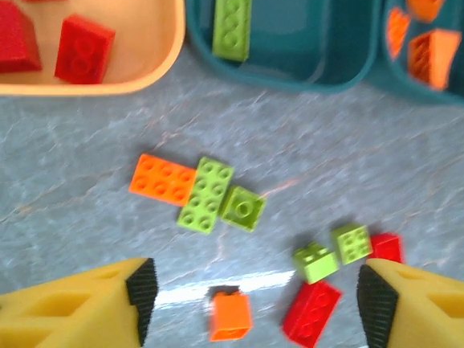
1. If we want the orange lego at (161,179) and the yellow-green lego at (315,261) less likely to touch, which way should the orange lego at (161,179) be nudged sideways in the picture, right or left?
left
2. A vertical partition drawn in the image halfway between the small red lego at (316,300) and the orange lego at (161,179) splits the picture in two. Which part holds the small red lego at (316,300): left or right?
right
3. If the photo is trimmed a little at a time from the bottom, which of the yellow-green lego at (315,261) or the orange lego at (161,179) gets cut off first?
the yellow-green lego
